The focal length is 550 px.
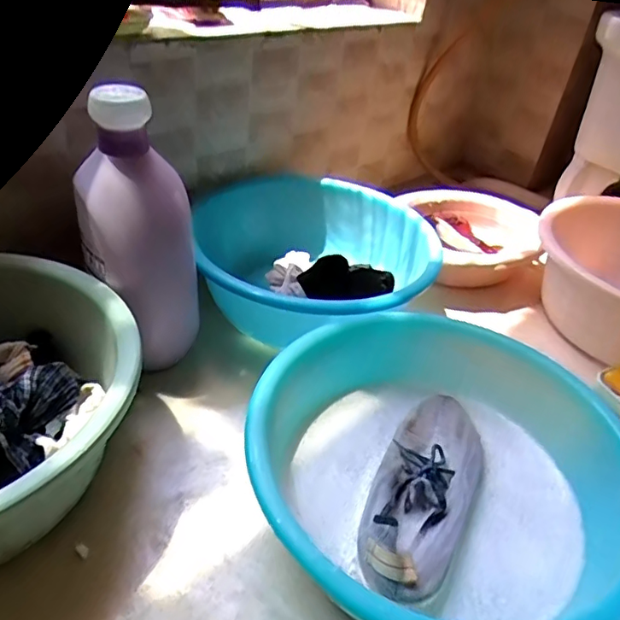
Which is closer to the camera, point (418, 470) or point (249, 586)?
point (249, 586)

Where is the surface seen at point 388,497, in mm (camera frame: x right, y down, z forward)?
(78, 184, 539)

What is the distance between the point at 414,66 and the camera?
1024 mm

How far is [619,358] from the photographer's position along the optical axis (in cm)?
81.4

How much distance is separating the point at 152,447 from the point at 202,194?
1.333ft

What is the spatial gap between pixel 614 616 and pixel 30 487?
44.5 centimetres

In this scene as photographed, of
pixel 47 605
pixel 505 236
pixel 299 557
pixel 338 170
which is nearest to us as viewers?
pixel 299 557

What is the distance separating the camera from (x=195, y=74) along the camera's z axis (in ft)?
2.508

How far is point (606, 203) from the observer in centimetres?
92.6

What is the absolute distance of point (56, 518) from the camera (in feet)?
1.696

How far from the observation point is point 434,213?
3.381 ft

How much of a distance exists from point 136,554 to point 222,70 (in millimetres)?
636

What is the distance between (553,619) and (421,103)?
939 mm

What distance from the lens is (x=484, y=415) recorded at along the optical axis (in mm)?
666

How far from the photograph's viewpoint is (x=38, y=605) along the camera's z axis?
49.3cm

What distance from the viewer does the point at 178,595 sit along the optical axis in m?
0.507

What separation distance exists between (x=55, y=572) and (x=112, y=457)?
0.133m

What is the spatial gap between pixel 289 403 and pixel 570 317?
468 millimetres

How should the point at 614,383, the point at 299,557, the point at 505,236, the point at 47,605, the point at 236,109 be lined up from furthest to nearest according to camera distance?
the point at 505,236, the point at 236,109, the point at 614,383, the point at 47,605, the point at 299,557

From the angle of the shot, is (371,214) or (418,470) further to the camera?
(371,214)

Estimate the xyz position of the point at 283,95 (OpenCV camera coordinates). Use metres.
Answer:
(-0.043, -0.347, 0.886)

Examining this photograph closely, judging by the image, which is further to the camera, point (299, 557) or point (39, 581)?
point (39, 581)

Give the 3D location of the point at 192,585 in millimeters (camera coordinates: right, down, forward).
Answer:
(-110, 259, 515)
